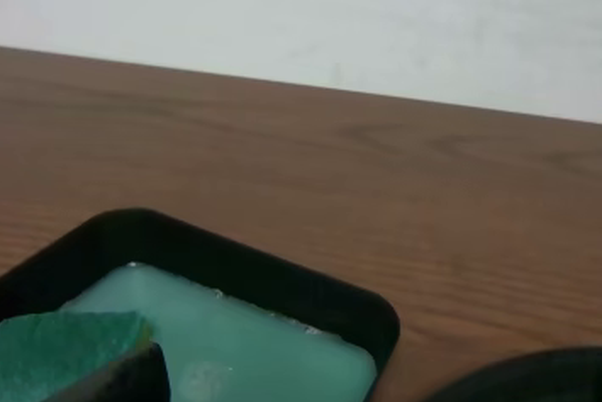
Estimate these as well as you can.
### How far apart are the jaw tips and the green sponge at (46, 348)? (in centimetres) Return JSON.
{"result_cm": 21.5}

